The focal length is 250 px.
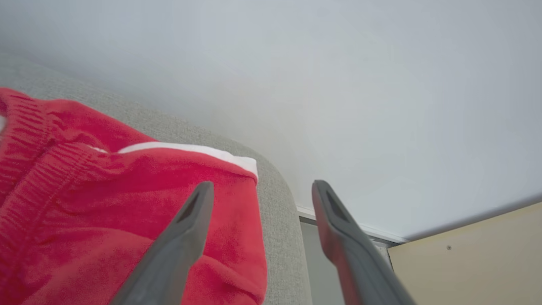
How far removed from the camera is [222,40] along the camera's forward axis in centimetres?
30.7

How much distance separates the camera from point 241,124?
1.396 feet

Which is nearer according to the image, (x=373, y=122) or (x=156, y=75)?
(x=156, y=75)

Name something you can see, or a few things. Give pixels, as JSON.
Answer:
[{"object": "elastic waistband", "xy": [23, 147]}]

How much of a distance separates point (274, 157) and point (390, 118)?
229mm

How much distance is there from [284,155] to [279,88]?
0.169m

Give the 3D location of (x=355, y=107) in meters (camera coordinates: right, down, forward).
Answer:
(0.142, -0.075, 0.421)

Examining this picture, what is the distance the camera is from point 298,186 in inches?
24.48

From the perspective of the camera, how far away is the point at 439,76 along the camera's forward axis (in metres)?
0.386

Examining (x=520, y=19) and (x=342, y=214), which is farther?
(x=520, y=19)

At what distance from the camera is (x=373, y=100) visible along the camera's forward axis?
1.354ft

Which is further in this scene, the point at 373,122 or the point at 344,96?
the point at 373,122

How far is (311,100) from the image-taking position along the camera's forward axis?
1.311 feet

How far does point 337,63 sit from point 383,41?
0.063 meters

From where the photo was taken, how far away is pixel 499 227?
0.666 meters

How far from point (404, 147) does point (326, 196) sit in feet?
1.650

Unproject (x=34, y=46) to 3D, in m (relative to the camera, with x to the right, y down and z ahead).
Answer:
(-0.282, -0.127, 0.286)

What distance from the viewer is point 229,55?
324 millimetres
